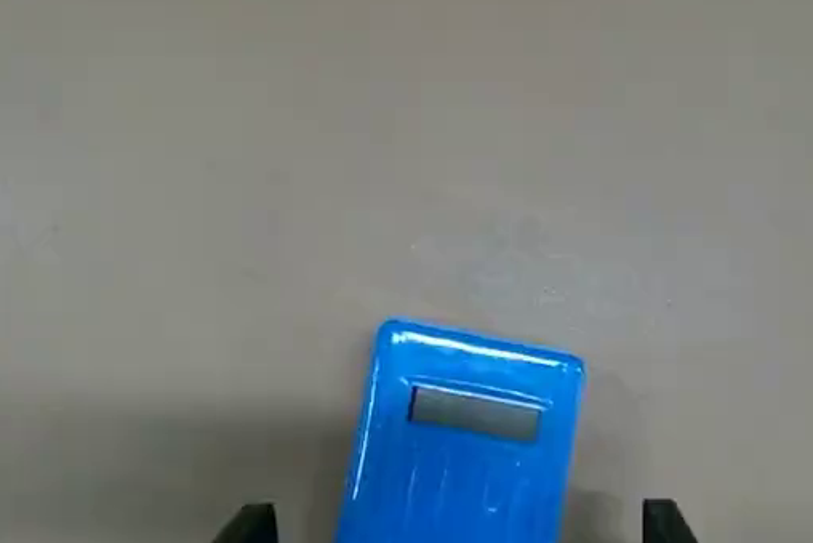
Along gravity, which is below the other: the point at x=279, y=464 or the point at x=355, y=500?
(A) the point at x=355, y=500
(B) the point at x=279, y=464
B
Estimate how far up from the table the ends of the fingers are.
17 millimetres
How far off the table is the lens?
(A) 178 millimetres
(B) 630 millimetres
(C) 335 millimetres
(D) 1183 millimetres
A
